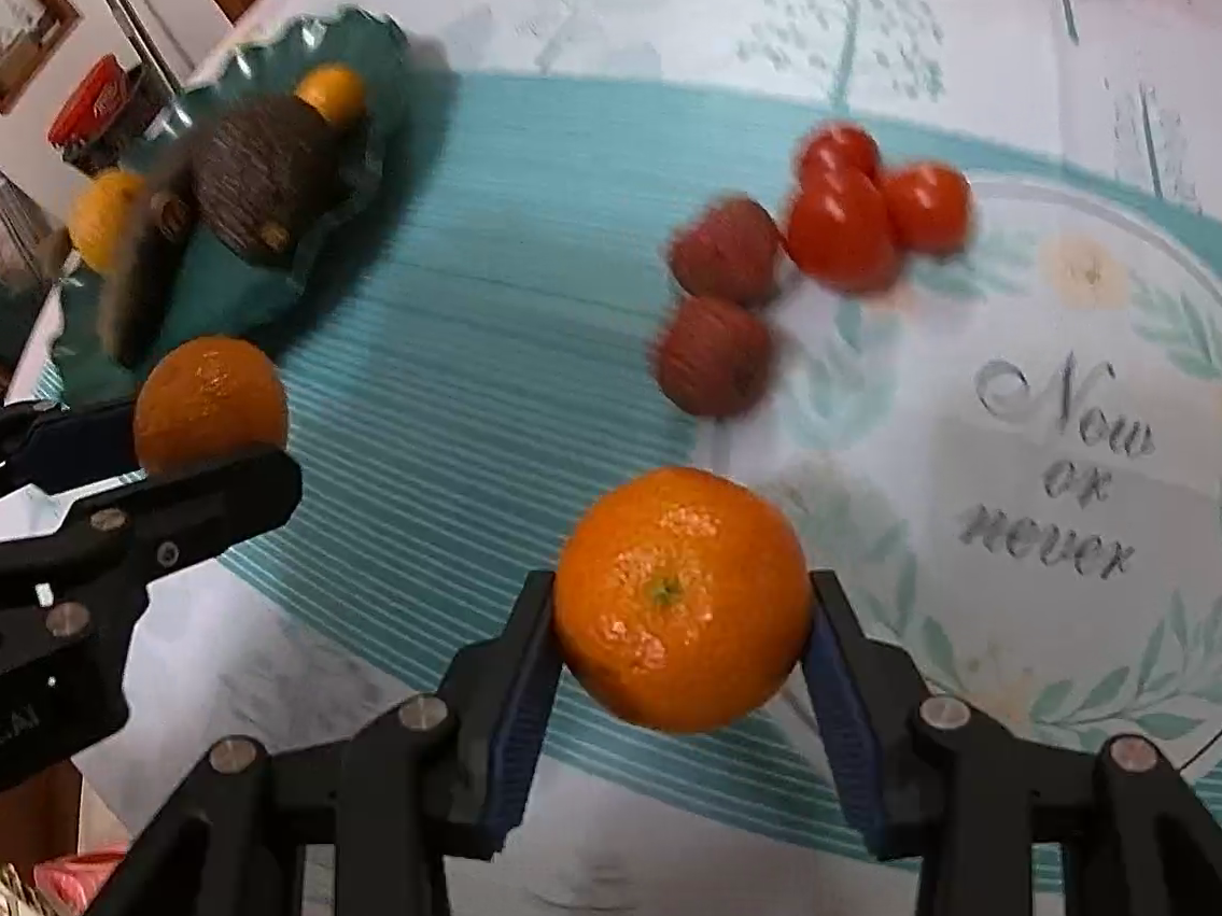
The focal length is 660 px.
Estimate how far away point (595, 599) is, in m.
0.100
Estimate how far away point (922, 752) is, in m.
0.072
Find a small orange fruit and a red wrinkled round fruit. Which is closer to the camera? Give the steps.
Small orange fruit: pixel (680, 595), depth ≈ 9.7 cm
Red wrinkled round fruit: pixel (729, 255), depth ≈ 16.9 cm
Depths: 9.7 < 16.9
Answer: small orange fruit
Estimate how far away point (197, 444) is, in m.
0.107
